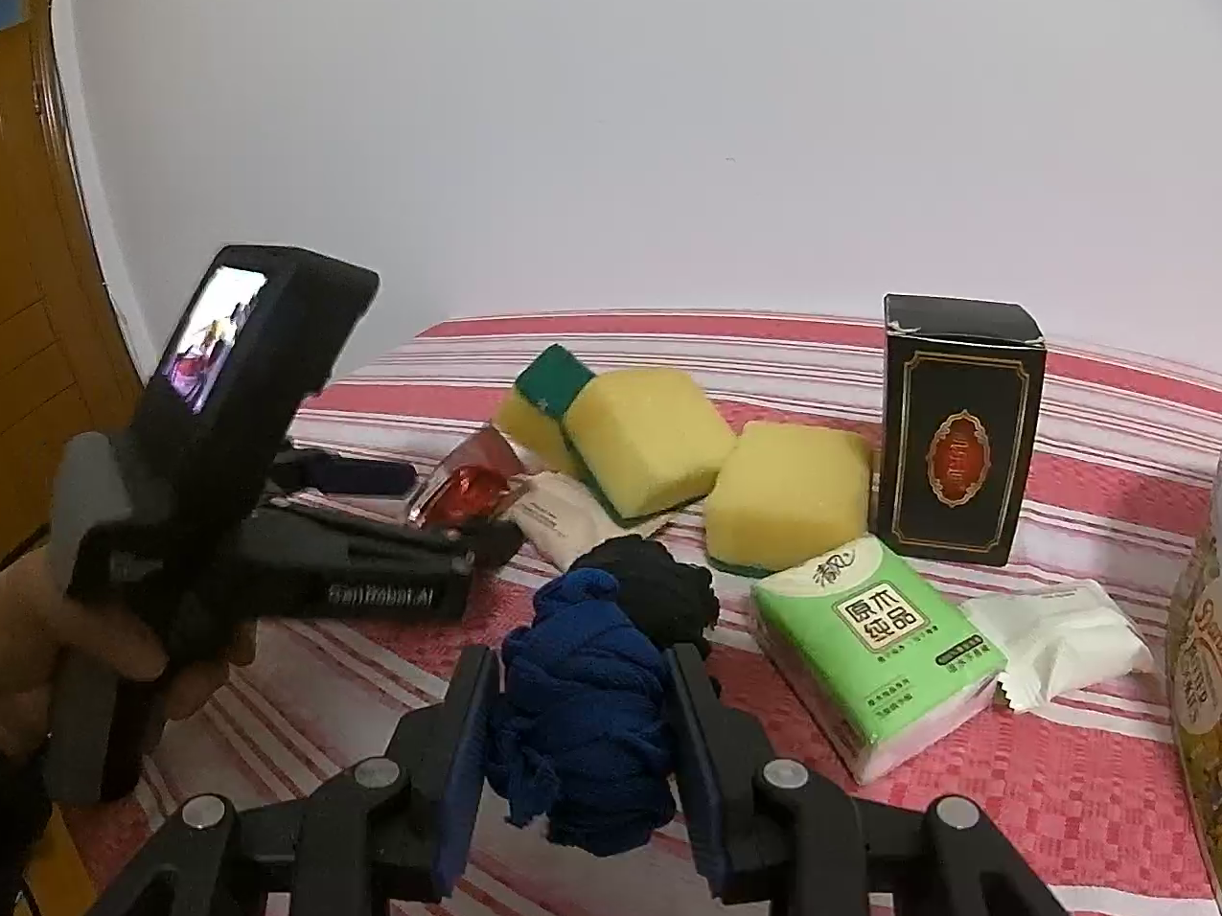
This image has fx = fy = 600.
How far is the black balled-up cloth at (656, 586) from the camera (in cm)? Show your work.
Physical size ≈ 4.4 cm
Endpoints: (605, 542), (708, 630)
Size in pixels = √((708 − 605)² + (630 − 542)²) = 135 px
Depth = focal length × physical size ÷ size in pixels = 600 × 4.4 ÷ 135 = 19.6 cm
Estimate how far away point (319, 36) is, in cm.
52.1
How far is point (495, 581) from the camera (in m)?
0.260
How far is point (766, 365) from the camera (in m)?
0.399
